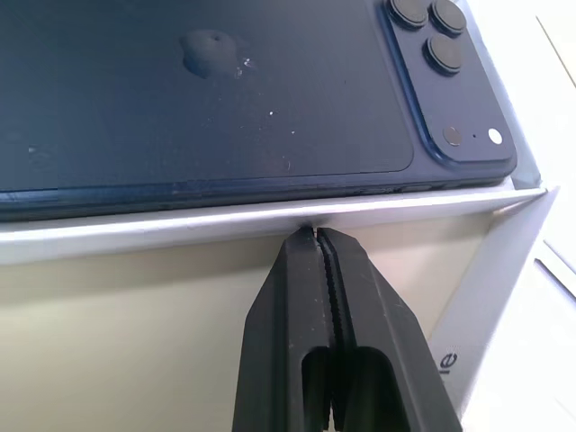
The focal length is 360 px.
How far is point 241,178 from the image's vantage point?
81 millimetres

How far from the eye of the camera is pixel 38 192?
6.5 cm

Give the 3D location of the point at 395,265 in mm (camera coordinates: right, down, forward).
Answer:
(38, 17, 119)

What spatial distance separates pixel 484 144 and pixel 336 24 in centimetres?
6.2

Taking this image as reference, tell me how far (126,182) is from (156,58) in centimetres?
3.2

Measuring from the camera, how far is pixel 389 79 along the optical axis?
0.366 ft

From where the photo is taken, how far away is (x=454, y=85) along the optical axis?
0.121 m

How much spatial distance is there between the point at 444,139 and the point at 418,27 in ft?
0.144

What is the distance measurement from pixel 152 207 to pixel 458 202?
92 millimetres

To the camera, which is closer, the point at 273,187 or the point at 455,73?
the point at 273,187

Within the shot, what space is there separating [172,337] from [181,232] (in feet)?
0.100

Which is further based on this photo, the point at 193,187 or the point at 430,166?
the point at 430,166

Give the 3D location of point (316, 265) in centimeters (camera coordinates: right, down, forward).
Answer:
(0.7, 1.0, 7.3)

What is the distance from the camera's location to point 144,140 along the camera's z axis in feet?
0.247

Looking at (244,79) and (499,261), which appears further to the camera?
(499,261)

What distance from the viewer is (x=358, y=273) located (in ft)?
0.233

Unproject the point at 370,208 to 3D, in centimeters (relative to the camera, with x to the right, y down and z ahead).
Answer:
(2.4, -0.2, 9.7)

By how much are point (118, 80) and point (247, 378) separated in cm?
6.7

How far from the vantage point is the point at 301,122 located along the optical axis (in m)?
0.092

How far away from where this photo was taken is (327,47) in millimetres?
105

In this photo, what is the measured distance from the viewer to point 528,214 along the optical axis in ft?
0.427
